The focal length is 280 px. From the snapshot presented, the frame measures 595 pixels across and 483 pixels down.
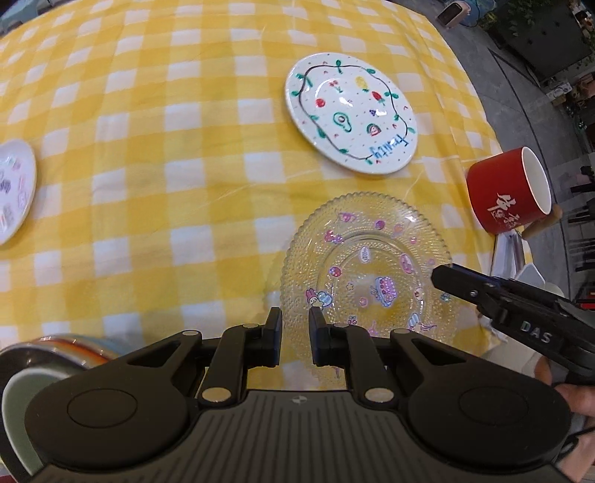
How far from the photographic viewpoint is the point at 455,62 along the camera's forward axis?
0.35 metres

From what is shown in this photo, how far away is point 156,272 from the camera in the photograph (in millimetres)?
178

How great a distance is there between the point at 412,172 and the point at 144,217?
248mm

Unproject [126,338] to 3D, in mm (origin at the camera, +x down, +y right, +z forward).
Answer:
(64, -122, 164)

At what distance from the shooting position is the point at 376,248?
7.58 inches

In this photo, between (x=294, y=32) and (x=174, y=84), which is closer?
(x=174, y=84)

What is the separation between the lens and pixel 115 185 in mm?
175

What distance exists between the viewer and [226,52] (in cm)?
21.8

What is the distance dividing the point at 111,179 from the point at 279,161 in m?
0.14

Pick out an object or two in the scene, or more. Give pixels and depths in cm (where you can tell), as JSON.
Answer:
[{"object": "clear glass plate", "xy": [372, 260]}, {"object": "small white plate", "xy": [11, 186]}, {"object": "yellow checked tablecloth", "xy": [186, 186], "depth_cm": 19.3}, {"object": "red mug", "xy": [506, 193], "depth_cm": 23.7}]

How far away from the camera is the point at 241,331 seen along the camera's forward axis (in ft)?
0.33

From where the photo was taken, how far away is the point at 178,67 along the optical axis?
0.20 m

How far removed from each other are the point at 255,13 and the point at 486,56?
2011mm

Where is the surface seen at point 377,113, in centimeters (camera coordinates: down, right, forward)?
(-13.8, 8.1, 25.5)

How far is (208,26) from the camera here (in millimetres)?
216

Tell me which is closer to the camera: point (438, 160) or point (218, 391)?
point (218, 391)

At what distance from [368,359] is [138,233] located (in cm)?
17.5

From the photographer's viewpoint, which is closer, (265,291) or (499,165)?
(265,291)
